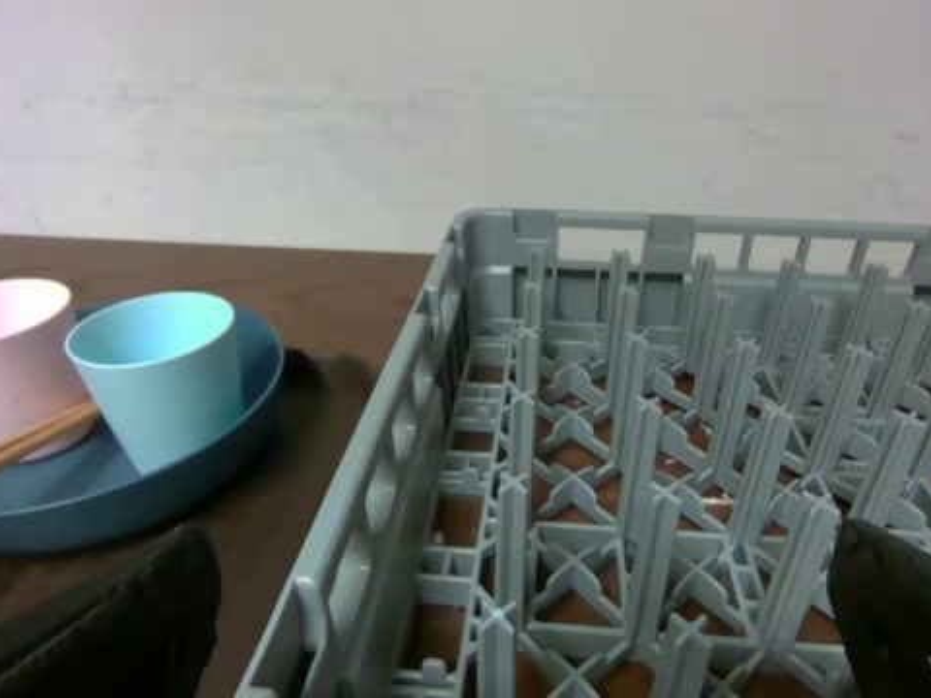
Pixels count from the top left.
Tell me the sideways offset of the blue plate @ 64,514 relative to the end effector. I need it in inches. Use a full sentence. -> To be in line with the blue plate @ 64,514, the fingertips should slide 7.5 in left.
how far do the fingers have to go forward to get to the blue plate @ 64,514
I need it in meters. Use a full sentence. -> For the fingertips to be even with the blue plate @ 64,514, the arm must advance 0.140 m.
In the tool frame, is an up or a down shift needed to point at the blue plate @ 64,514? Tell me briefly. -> Move down.
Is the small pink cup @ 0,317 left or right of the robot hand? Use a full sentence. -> With respect to the fingers, the small pink cup @ 0,317 is located on the left.
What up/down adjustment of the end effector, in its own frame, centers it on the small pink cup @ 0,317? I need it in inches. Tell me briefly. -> Move 2.3 in down.
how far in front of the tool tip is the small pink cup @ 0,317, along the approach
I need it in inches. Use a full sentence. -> To be level with the small pink cup @ 0,317, the gripper must still advance 9.9 in.
